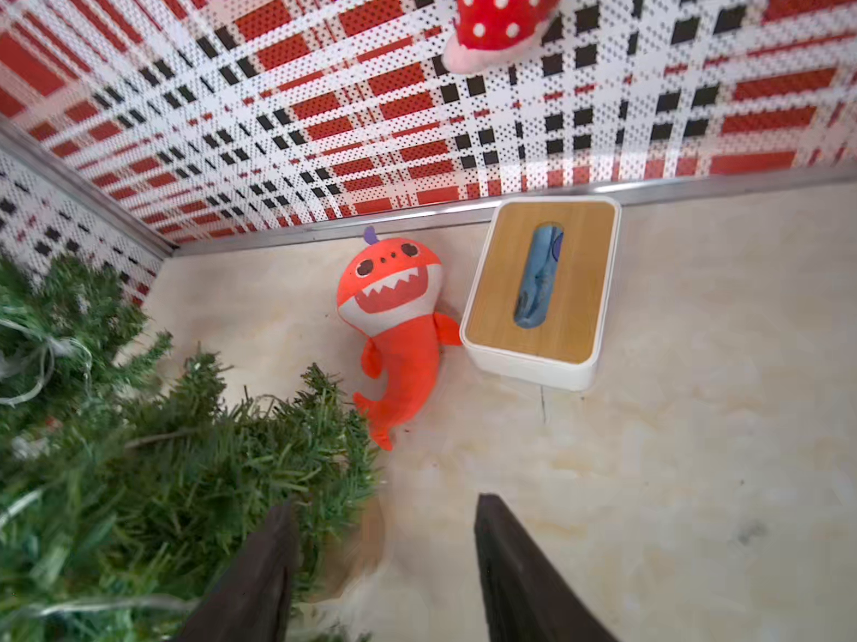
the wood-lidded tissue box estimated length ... 18 cm
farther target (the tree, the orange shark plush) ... The orange shark plush
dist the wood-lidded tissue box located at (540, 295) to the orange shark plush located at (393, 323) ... 15 cm
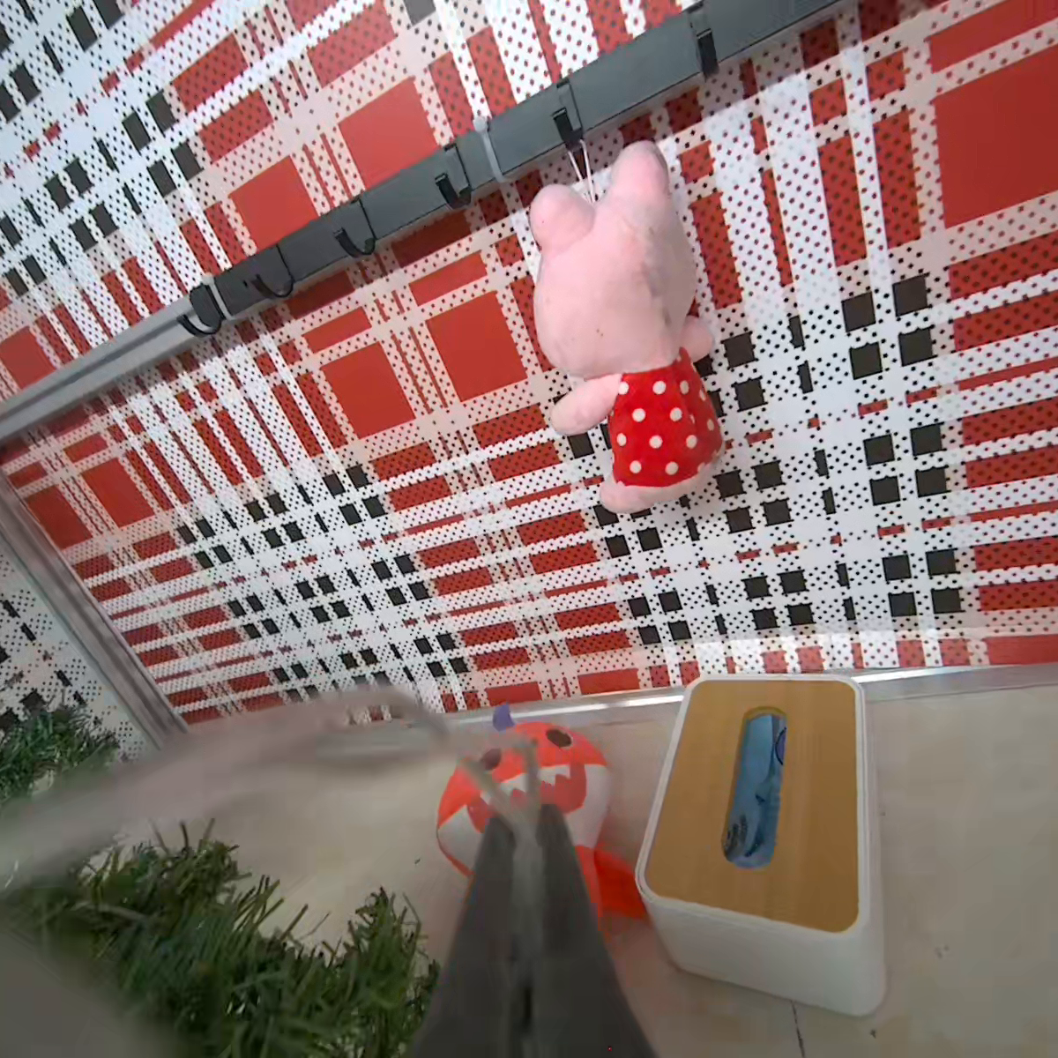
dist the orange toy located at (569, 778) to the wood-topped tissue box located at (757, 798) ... 12 cm
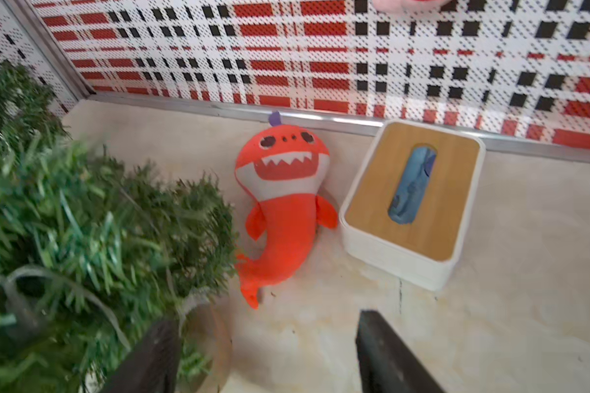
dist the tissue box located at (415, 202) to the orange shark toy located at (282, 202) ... 15 cm
